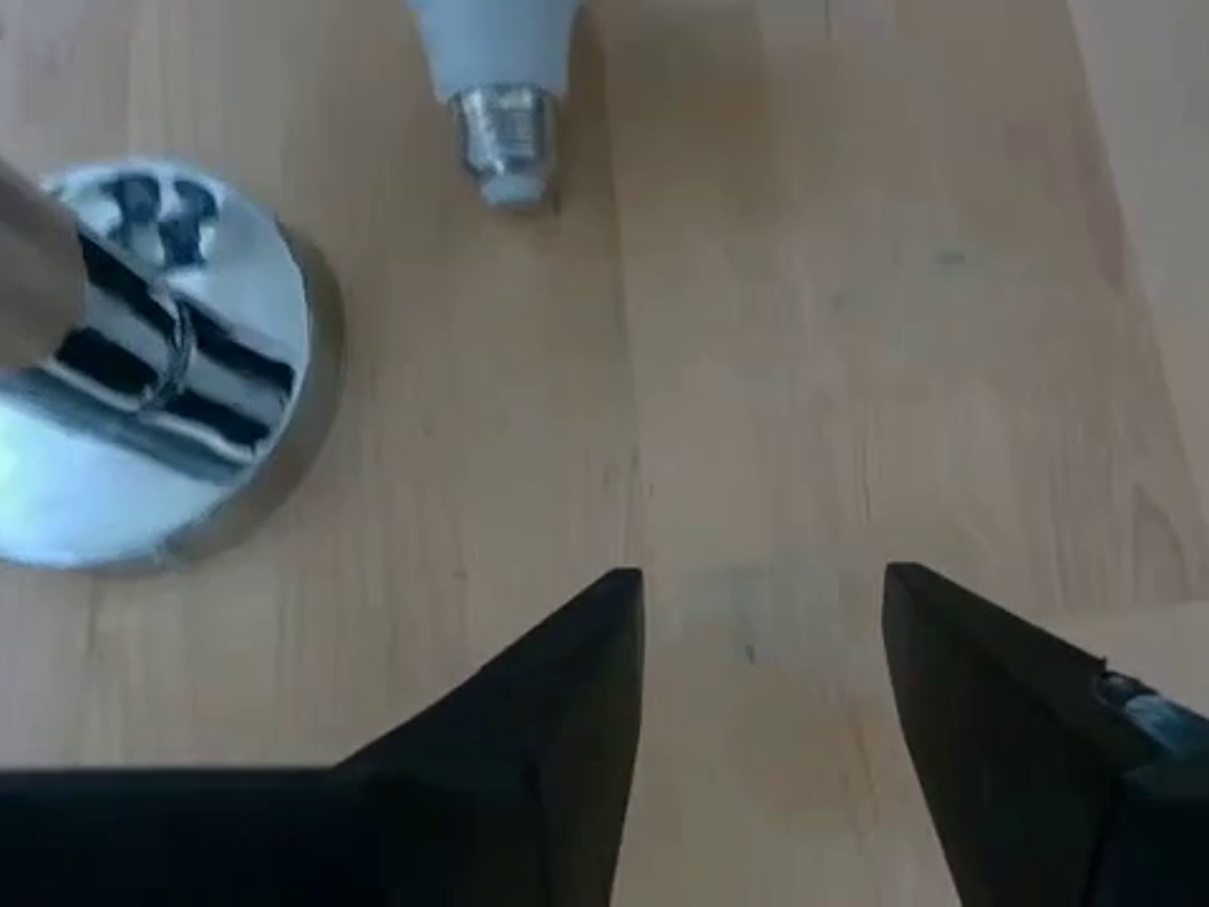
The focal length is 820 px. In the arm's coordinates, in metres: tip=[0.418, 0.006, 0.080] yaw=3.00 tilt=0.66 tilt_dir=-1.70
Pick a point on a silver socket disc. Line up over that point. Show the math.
Silver socket disc: at (46, 495)
Spot straight below the gripper: (739, 652)
Error right in the image ≈ -0.153 m
Error up in the image ≈ 0.033 m
Image right, in the arm's axes = (cos(yaw), sin(yaw)) = (cos(3.00), sin(3.00)) = (-0.990, 0.141)
Image up, in the arm's axes = (-sin(yaw), cos(yaw)) = (-0.141, -0.990)
Move = error right × image right + error up × image up = -0.153 × (-0.990, 0.141) + 0.033 × (-0.141, -0.990) = (0.147, -0.054) m
New position = tip + move = (0.418, 0.006) + (0.147, -0.054) = (0.565, -0.048) m
Length of the move = √(0.147² + (-0.054)²) = 0.157 m
Lined up already (within 0.02 m)? 0.157 ≥ 0.02, so no
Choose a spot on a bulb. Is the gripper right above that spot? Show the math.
Bulb: at (494, 39)
Spot straight below the gripper: (739, 652)
Error right in the image ≈ -0.053 m
Error up in the image ≈ 0.130 m
Image right, in the arm's axes = (cos(yaw), sin(yaw)) = (cos(3.00), sin(3.00)) = (-0.990, 0.141)
Image up, in the arm's axes = (-sin(yaw), cos(yaw)) = (-0.141, -0.990)
Move = error right × image right + error up × image up = -0.053 × (-0.990, 0.141) + 0.130 × (-0.141, -0.990) = (0.034, -0.136) m
New position = tip + move = (0.418, 0.006) + (0.034, -0.136) = (0.452, -0.130) m
Length of the move = √(0.034² + (-0.136)²) = 0.140 m
Lined up (within 0.02 m)? 0.140 ≥ 0.02, so no
